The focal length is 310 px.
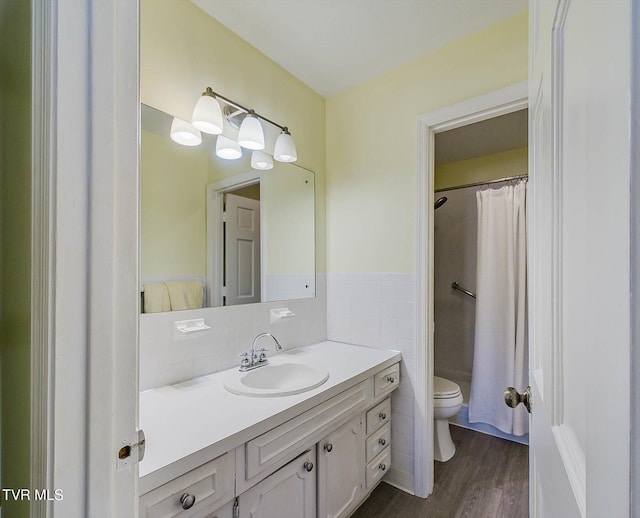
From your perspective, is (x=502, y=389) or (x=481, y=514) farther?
(x=502, y=389)

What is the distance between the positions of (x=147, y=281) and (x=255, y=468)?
838mm

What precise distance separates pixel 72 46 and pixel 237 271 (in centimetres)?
130

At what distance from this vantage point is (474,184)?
2.77 m

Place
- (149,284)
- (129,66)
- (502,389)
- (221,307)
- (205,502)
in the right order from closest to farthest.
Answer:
(129,66), (205,502), (149,284), (221,307), (502,389)

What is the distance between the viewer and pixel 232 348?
62.3 inches

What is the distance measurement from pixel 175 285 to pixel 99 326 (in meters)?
0.99

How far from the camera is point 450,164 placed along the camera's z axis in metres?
3.16

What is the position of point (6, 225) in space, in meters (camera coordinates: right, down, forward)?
(-0.62, -0.07, 0.62)

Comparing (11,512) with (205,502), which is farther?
(205,502)

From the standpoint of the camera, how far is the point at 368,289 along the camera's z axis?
1993 mm

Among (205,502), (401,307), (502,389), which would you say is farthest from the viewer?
(502,389)

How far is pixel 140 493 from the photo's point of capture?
74 cm

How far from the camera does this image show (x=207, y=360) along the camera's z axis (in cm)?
147

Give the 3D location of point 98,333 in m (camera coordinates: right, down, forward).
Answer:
(-0.33, 0.11, 0.47)

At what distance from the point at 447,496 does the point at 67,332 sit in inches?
82.8

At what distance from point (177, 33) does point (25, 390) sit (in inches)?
59.8

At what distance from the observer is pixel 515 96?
4.97ft

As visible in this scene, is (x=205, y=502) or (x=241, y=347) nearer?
(x=205, y=502)

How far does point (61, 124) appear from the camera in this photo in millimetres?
441

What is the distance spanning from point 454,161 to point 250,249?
93.5 inches

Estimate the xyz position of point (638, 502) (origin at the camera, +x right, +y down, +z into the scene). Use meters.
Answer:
(0.21, 0.16, 0.20)

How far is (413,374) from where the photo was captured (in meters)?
1.80
